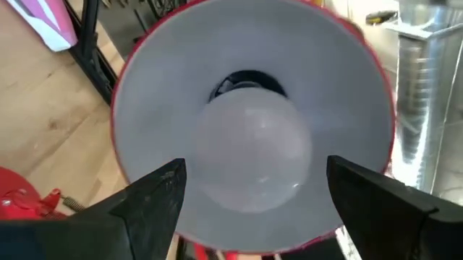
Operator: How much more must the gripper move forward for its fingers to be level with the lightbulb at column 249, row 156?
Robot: 0.029 m.
